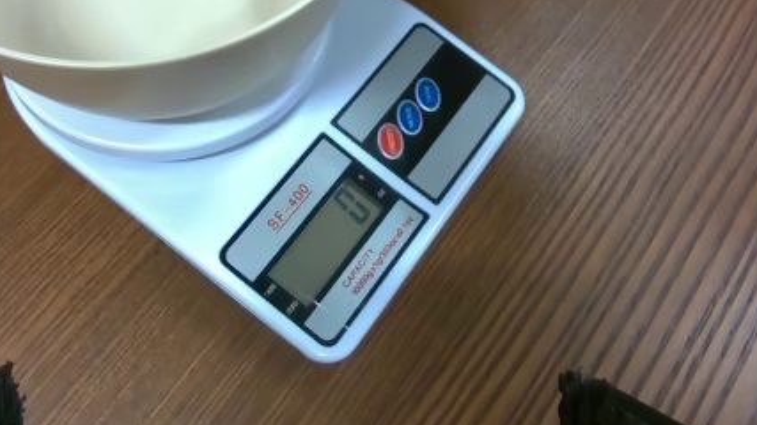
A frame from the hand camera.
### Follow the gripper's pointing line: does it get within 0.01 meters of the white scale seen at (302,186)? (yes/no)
No

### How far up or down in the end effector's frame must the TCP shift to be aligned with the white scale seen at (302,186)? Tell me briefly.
It's 0.024 meters down in the gripper's frame.

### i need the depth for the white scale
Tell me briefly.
The camera is 0.230 meters from the white scale.

